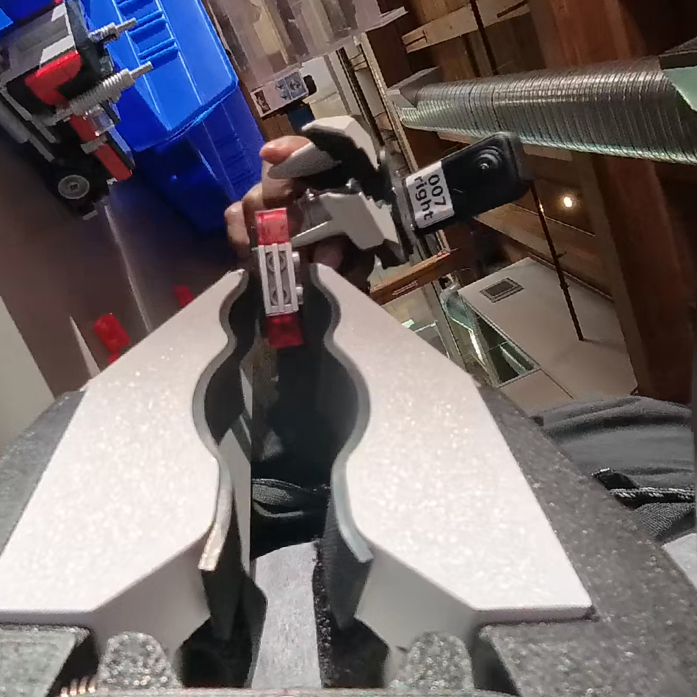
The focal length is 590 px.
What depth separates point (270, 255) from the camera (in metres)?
0.136

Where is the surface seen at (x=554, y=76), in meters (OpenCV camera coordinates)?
(1.170, -1.590, 3.594)

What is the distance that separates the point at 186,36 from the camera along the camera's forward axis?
0.375 metres

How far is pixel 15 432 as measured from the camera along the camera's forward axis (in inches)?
6.50

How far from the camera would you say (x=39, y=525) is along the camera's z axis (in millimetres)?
70

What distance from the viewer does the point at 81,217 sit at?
288 mm

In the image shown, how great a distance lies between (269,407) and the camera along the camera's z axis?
40.2cm

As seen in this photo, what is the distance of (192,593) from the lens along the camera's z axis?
0.227 feet

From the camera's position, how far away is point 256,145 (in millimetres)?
619

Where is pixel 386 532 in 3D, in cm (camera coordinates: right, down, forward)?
(0.4, 2.2, 7.3)

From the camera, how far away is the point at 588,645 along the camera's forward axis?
0.065 metres

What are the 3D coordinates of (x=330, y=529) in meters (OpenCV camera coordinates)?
(-0.003, 0.025, 0.081)
